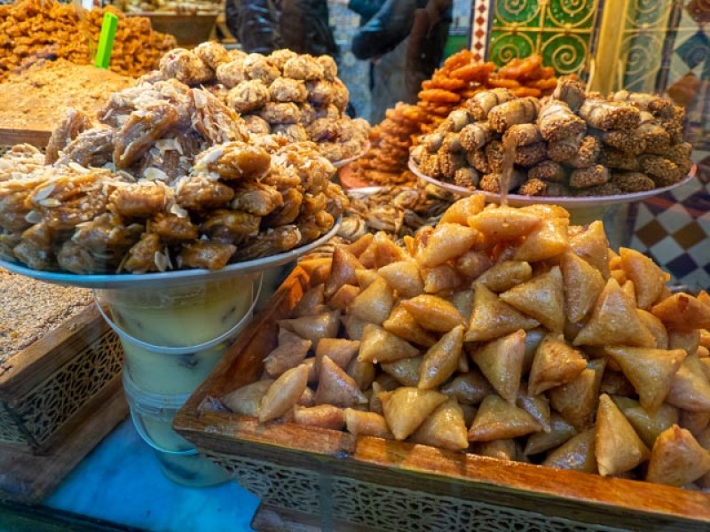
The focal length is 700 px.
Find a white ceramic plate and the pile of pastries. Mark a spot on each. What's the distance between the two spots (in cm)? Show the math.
White ceramic plate: at (553, 199), depth: about 87.8 cm
Pile of pastries: at (560, 143), depth: about 87.5 cm
Difference in the image plane: about 7.0 cm
Depth difference = 87.8 - 87.5 = 0.3 cm
Total distance = sqrt(difference in the image plane^2 + depth difference^2) = sqrt(7.0^2 + 0.3^2) = 7.0 cm
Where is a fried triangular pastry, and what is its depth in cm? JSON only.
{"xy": [616, 441], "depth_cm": 56.4}
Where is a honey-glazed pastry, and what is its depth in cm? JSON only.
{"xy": [233, 161], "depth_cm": 59.9}
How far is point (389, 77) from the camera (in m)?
1.290
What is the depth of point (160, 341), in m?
0.680
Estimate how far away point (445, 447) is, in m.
0.581
